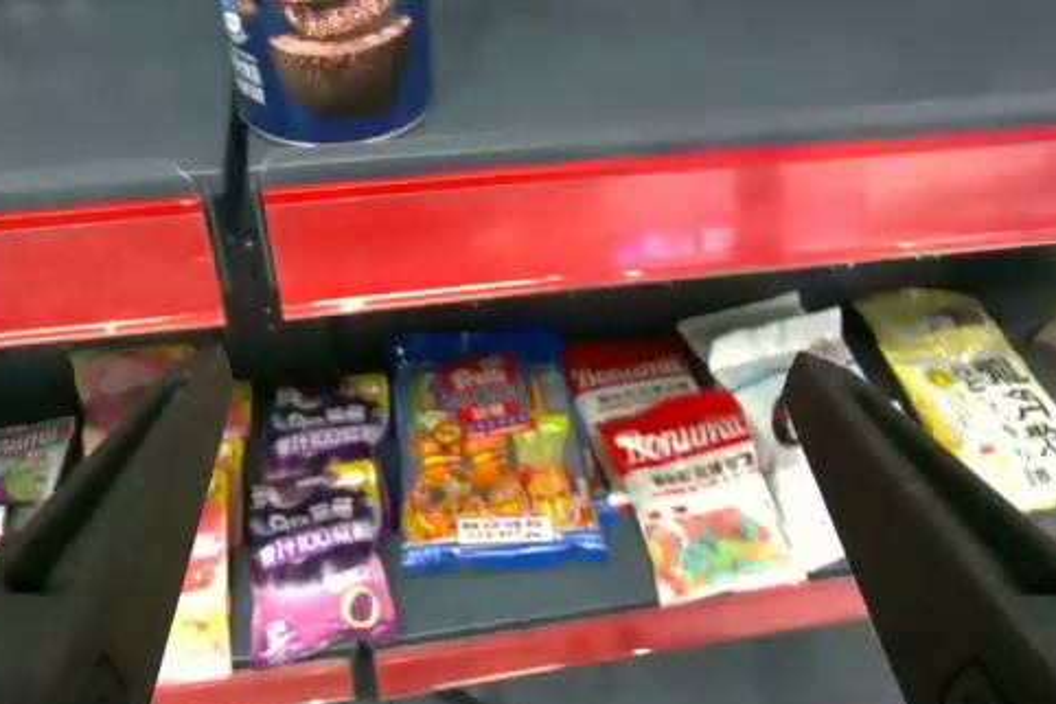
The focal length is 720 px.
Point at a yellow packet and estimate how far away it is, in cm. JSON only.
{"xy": [982, 404], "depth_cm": 67.2}
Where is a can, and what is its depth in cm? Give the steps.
Position in the image: (331, 55)
Opposite edges: (235, 72), (430, 72)
Size in the image = 430 - 235 = 195 px
Real size ≈ 5.9 cm
Depth = focal length × real size / size in the image = 720 × 5.9 / 195 = 21.8 cm
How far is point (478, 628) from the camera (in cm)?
54.9
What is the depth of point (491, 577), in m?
0.571
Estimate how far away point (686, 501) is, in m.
0.591
